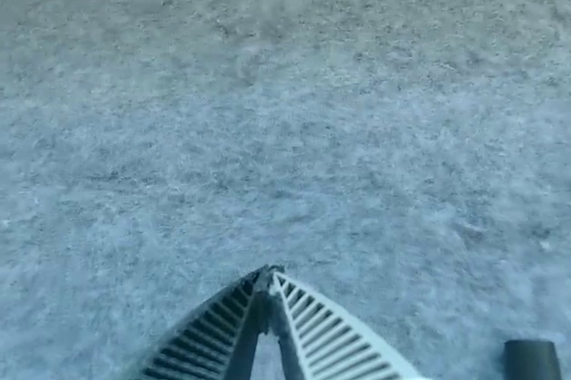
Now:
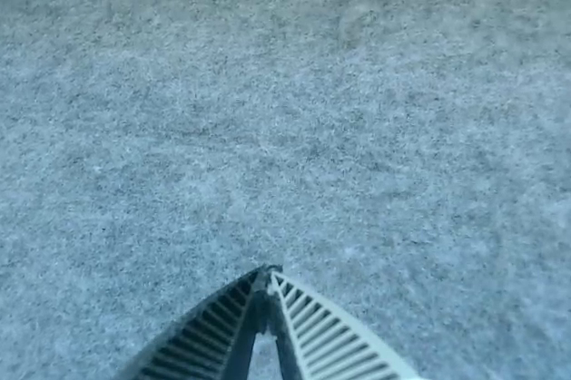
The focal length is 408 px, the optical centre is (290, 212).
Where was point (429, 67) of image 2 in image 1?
[319, 98]
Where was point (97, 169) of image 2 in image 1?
[5, 222]
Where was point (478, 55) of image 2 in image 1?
[362, 85]
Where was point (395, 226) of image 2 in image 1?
[298, 249]
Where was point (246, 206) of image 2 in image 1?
[159, 244]
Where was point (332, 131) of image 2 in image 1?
[237, 165]
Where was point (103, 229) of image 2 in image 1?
[14, 283]
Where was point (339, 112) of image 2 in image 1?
[240, 146]
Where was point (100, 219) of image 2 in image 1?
[9, 273]
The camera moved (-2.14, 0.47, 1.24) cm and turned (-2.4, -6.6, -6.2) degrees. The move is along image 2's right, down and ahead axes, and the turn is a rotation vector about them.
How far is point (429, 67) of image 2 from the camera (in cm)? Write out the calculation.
In image 1: (319, 98)
Lens distortion: small
Without the rotation = (319, 98) rotated by (2.4, 6.6, 6.2) degrees = (381, 84)
Disparity in x = 381 - 429 = -48 px
Pixels from centre = 381 - 290 = 91 px
Depth = (focal length * move right - pixels from centre * move ahead) / disparity = (408 * (-2.14) - 91 * 1.24) / (-48) = (-873.12 - 112.84) / (-48) = -985.96 / (-48) = 20.5 cm
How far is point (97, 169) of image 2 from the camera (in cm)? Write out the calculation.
In image 1: (5, 222)
Lens distortion: small
Without the rotation = (5, 222) rotated by (2.4, 6.6, 6.2) degrees = (71, 178)
Disparity in x = 71 - 97 = -26 px
Pixels from centre = 71 - 290 = -219 px
Depth = (focal length * move right - pixels from centre * move ahead) / disparity = (408 * (-2.14) - (-219) * 1.24) / (-26) = (-873.12 - (-271.56)) / (-26) = -601.56 / (-26) = 23.1 cm
